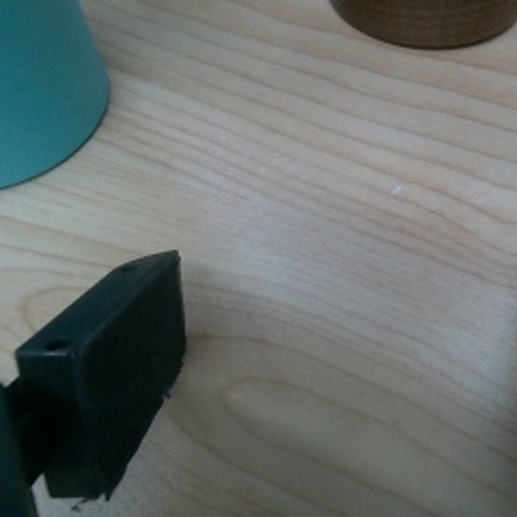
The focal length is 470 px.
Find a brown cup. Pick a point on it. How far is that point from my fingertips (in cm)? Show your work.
Where the fingertips would meet: at (363, 294), depth ~ 11.2 cm
Brown cup: at (421, 24), depth ~ 13.6 cm
Ahead = object depth - fingertip depth = 13.6 - 11.2 = 2.4 cm
Right of the fingertips ~ 1.9 cm
Down from the fingertips ~ -7.7 cm
Straight-line distance = sqrt(ahead**2 + right**2 + down**2) = sqrt(2.4**2 + 1.9**2 + (-7.7)**2) = 8.3 cm
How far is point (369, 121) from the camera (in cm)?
12.9
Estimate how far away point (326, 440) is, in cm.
9.1
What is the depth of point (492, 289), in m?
0.106
